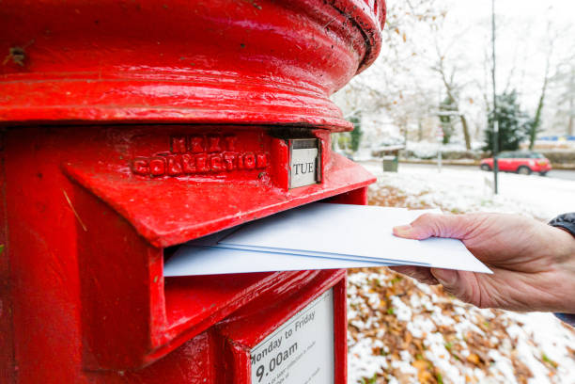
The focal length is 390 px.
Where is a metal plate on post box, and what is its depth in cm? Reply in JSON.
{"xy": [303, 162], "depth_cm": 49.7}
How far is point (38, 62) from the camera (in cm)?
41.8
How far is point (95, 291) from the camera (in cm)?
41.7
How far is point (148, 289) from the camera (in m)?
0.397
